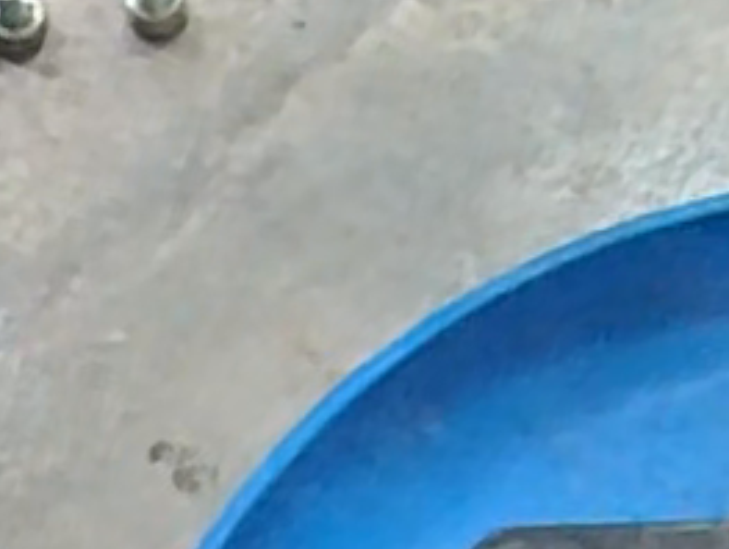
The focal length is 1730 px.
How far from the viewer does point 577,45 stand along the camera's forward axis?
1.310 feet

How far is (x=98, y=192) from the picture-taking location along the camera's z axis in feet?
1.262

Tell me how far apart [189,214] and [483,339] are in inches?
3.28

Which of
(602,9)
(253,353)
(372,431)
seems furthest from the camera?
(602,9)

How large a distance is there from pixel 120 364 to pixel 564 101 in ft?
0.380

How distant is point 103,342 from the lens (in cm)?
36.7

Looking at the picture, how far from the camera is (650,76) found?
1.293 ft

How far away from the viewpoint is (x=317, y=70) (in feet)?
1.315

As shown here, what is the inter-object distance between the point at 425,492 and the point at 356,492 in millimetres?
14

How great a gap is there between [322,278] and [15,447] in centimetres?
7.3

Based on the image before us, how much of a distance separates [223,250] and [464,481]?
81mm

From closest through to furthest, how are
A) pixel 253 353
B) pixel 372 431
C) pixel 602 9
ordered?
pixel 372 431 → pixel 253 353 → pixel 602 9

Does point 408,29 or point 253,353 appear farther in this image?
point 408,29

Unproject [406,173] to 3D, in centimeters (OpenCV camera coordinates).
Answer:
(0.9, -2.2, 38.4)

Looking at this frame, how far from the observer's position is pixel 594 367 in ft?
1.103

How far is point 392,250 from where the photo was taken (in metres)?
0.374

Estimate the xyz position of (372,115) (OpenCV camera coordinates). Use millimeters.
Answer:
(2, -36, 393)

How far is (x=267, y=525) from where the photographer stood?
0.315 metres

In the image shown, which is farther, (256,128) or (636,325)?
(256,128)

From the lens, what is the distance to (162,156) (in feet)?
1.279

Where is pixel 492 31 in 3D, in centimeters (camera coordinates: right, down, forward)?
(3.0, -5.7, 40.4)

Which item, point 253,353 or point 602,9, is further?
point 602,9

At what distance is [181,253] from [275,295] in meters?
0.024
